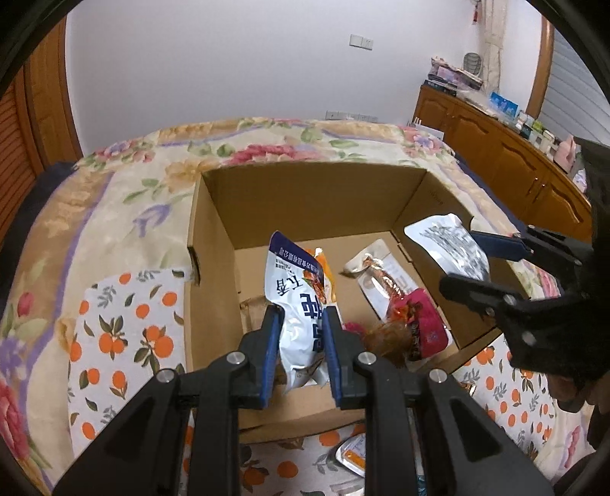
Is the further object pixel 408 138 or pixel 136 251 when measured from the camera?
pixel 408 138

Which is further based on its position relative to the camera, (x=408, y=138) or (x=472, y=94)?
(x=472, y=94)

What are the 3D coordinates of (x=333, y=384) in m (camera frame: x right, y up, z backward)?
(0.011, -0.047, -0.074)

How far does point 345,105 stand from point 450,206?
5.050ft

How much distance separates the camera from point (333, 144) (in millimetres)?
665

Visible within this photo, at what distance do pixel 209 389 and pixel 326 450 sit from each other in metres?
0.187

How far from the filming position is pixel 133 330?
0.217m

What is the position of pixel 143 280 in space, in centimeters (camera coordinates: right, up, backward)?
(-21.6, -3.6, -26.3)

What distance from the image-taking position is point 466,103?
1.031 meters

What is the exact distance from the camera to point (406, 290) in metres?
0.277

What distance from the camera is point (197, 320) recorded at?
0.428ft

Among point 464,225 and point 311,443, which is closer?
point 311,443

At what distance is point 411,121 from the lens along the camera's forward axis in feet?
5.218

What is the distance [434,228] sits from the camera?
0.150 meters

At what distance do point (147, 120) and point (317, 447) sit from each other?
172.6 centimetres

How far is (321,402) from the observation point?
20.0 cm

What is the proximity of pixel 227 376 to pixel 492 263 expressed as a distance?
283 millimetres

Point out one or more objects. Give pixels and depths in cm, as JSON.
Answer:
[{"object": "pink packet", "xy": [423, 324], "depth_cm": 22.9}, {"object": "silver packet", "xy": [377, 274], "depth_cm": 29.1}, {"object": "blue-and-white snack pouch", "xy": [293, 274], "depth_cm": 13.4}, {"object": "open cardboard box", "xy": [305, 191], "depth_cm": 27.6}]
